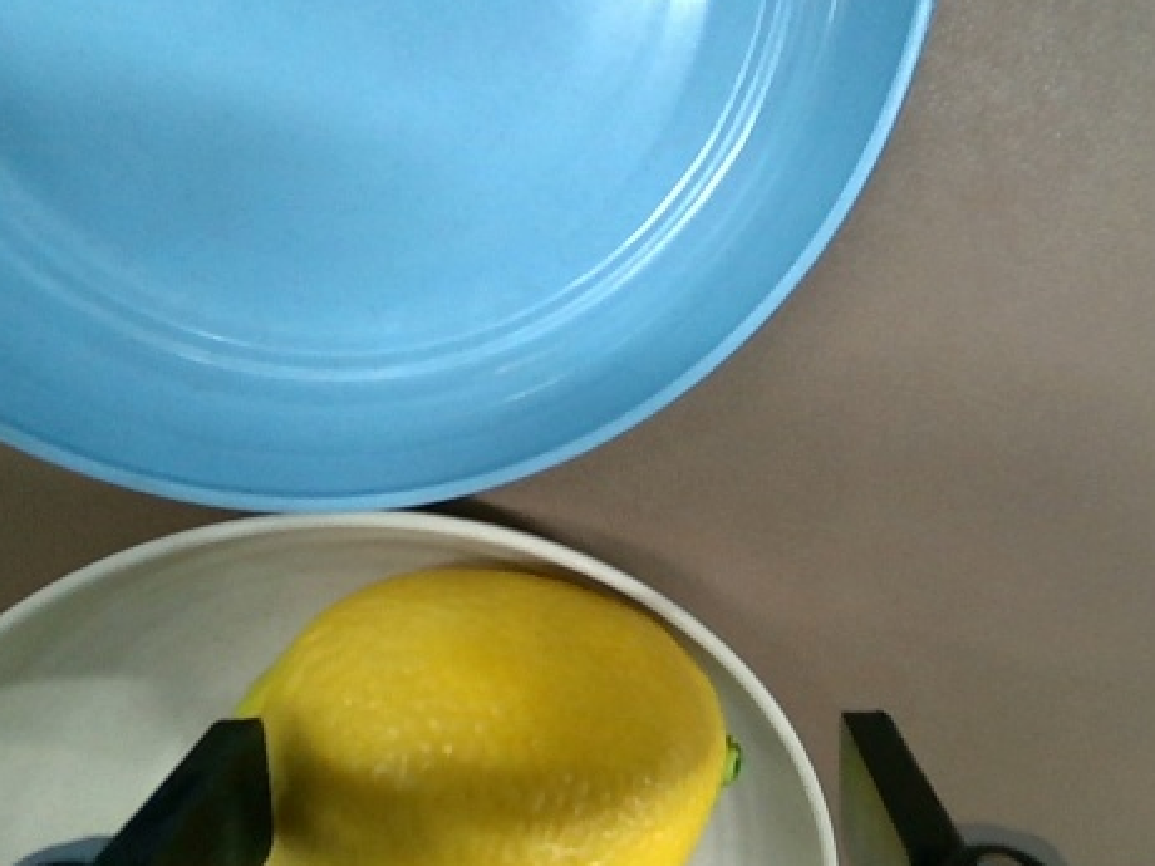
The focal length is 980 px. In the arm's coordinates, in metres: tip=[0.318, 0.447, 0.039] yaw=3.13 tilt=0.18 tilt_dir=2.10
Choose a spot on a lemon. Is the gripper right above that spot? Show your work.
Lemon: pixel (500, 746)
Spot straight below the gripper: (557, 729)
Gap right in the picture ~ -0.009 m
Gap up in the picture ~ 0.006 m
Picture right, in the arm's axes = (cos(yaw), sin(yaw)) = (cos(3.13), sin(3.13)) = (-1.000, 0.012)
Picture up, in the arm's axes = (-sin(yaw), cos(yaw)) = (-0.012, -1.000)
Move = gap right * picture right + gap up * picture up = -0.009 * (-1.000, 0.012) + 0.006 * (-0.012, -1.000) = (0.009, -0.006) m
New position = tip + move = (0.318, 0.447) + (0.009, -0.006) = (0.327, 0.441) m
Length of the move = sqrt(0.009**2 + (-0.006)**2) = 0.011 m
Lined up (within 0.02 m)? 0.011 < 0.02, so yes
